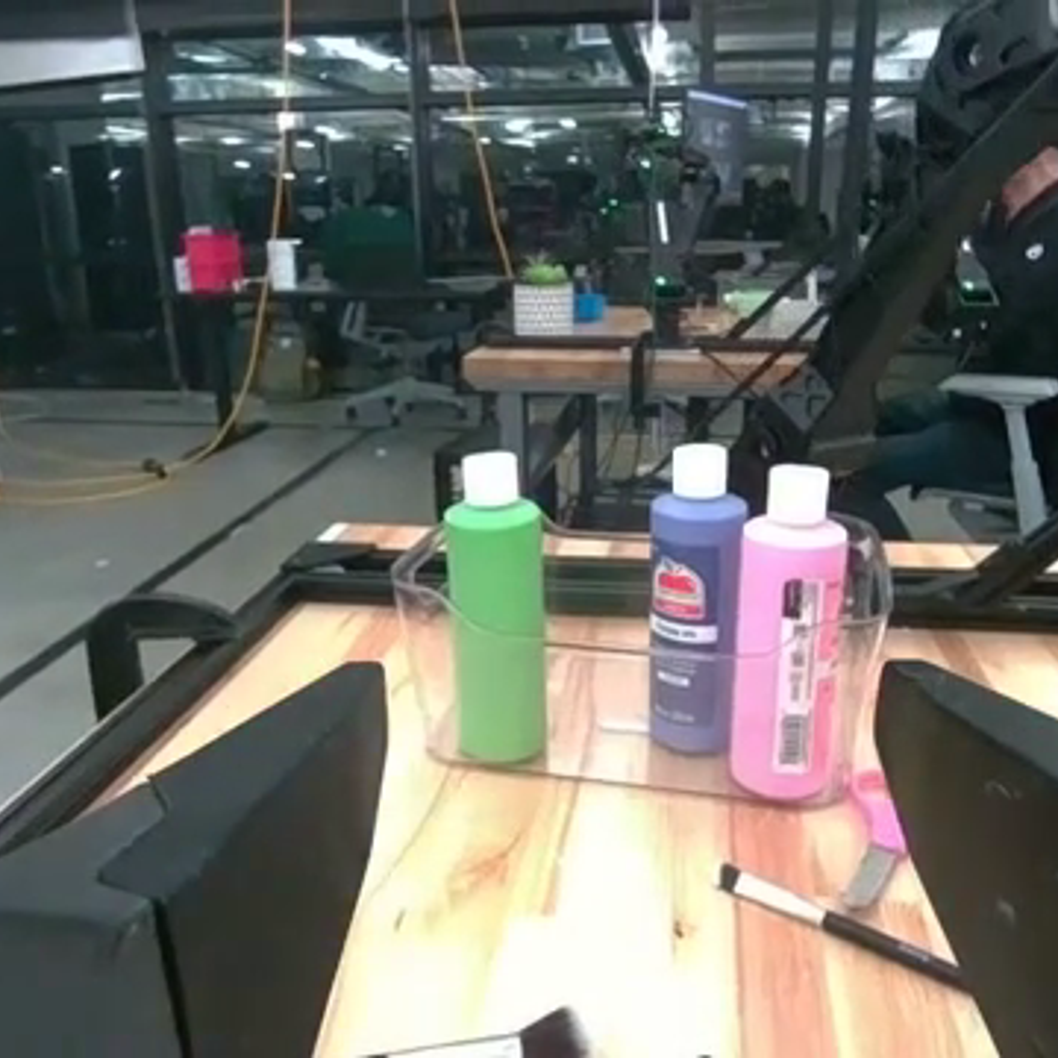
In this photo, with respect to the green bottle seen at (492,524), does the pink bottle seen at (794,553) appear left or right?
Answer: right
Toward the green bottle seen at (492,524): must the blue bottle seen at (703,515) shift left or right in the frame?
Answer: left
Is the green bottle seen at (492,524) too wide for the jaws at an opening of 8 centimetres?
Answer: no
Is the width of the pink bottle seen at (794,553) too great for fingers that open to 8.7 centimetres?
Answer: no
